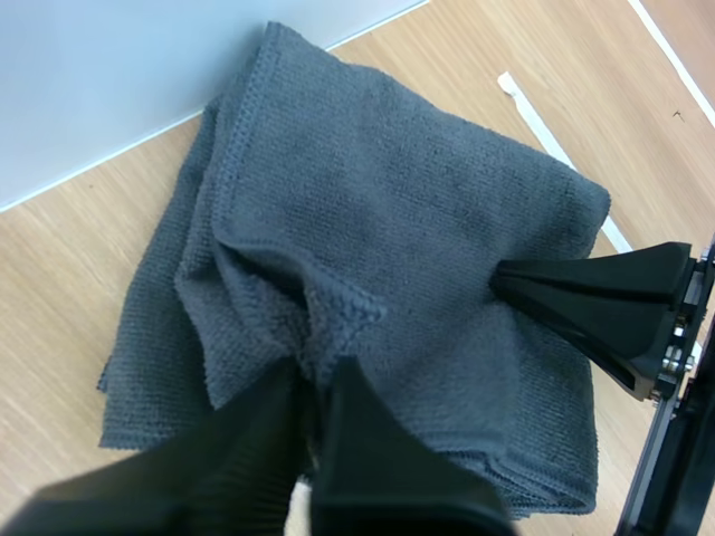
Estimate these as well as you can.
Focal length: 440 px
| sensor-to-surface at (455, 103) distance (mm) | 239 |
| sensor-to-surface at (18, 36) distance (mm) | 97 |
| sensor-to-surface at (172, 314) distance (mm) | 151 |
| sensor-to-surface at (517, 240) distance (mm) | 206 |
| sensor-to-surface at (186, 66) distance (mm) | 149 |
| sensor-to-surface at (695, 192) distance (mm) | 305 |
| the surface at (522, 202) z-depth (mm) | 202 |
